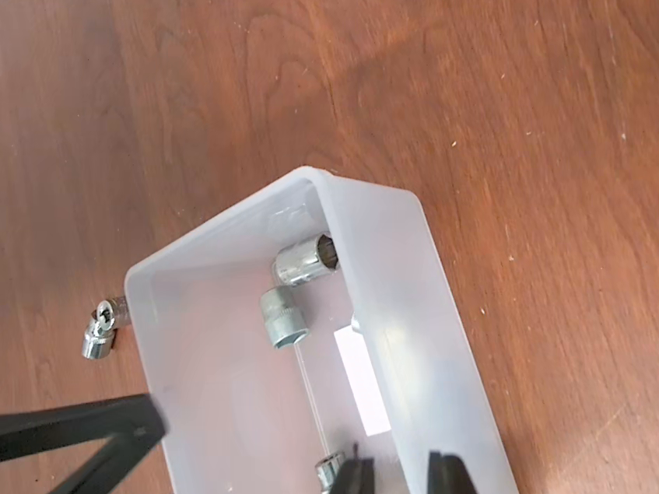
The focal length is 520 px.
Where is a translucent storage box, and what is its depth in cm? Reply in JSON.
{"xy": [255, 484], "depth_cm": 22.1}
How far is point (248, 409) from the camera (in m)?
0.231
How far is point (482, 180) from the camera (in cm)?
20.7
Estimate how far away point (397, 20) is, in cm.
22.4
